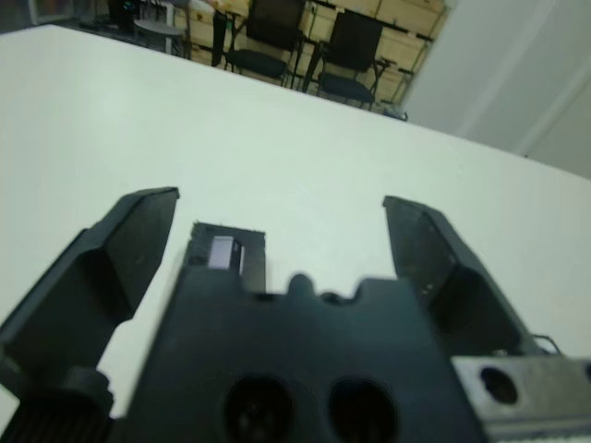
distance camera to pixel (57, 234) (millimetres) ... 185
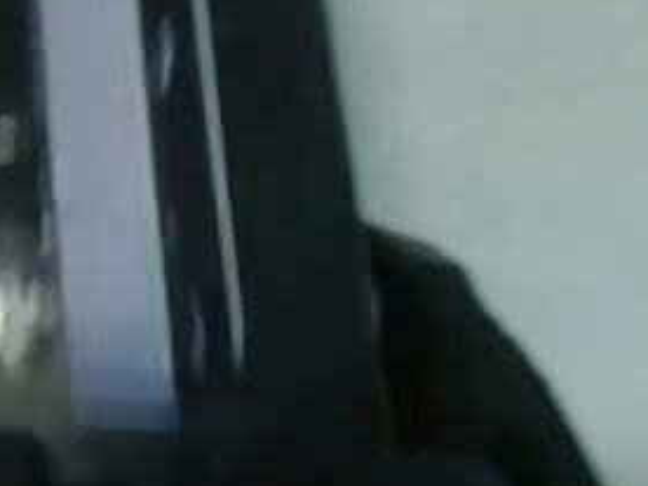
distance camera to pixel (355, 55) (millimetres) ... 119
